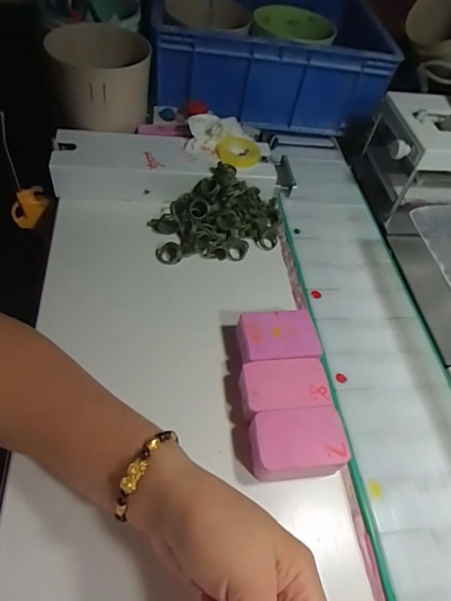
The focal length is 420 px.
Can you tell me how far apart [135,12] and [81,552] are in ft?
1.879

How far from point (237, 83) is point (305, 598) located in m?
0.579

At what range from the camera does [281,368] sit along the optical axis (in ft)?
1.168

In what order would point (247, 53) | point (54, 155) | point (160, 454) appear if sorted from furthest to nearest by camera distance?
point (247, 53), point (54, 155), point (160, 454)

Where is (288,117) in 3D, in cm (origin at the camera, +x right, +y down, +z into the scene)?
(9.6, -27.8, 63.8)

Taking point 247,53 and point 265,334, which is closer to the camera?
point 265,334

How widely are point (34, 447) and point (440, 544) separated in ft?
0.988

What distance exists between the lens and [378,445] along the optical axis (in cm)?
35.0

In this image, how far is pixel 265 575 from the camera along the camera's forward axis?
0.679 ft

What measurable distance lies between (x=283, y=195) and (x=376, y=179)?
153 mm

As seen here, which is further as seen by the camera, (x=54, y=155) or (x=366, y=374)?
(x=54, y=155)

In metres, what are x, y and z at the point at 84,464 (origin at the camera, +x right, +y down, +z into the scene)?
(-0.088, 0.102, 0.261)

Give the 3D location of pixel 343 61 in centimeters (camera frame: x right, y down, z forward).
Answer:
(15.6, -31.5, 55.3)

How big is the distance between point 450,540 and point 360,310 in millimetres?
207

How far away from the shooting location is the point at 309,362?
36.2 cm

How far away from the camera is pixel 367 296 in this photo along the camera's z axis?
1.448ft

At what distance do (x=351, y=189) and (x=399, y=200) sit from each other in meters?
0.069

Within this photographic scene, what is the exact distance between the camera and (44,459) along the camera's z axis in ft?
0.928

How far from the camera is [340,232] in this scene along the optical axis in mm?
501

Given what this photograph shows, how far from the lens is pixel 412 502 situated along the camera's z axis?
326 mm

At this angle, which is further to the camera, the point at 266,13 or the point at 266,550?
the point at 266,13

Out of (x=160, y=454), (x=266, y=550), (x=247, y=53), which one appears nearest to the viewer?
(x=266, y=550)

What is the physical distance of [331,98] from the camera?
603mm
